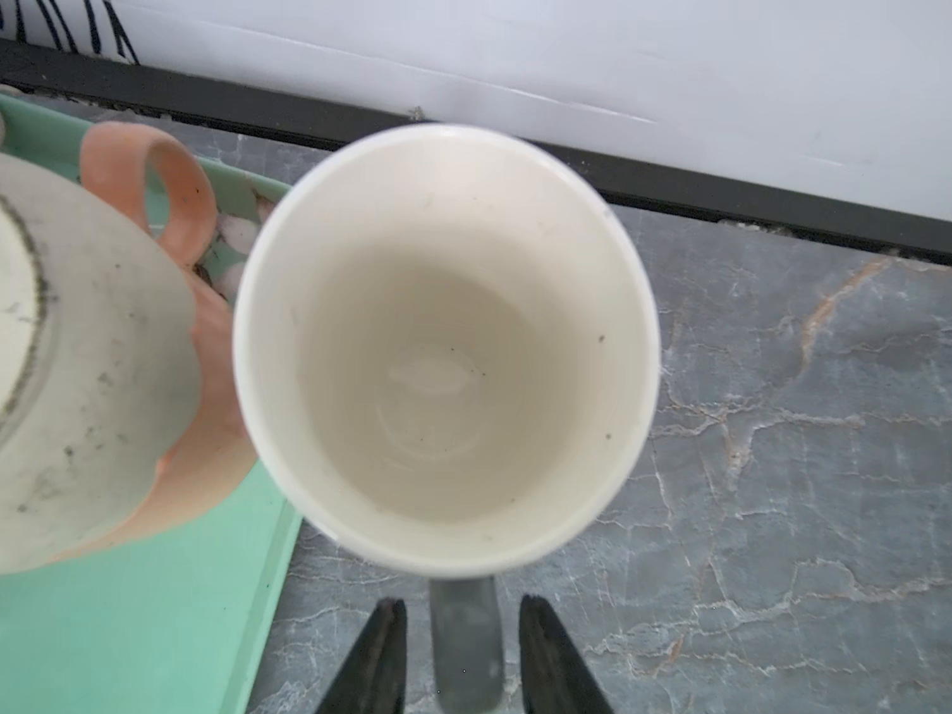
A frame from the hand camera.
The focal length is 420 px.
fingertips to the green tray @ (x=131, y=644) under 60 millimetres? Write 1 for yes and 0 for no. 0
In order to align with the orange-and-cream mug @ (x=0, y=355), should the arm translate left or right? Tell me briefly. Relative to my fingers, the orange-and-cream mug @ (x=0, y=355) is on my left.
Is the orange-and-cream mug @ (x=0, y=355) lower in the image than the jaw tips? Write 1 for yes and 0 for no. 0.
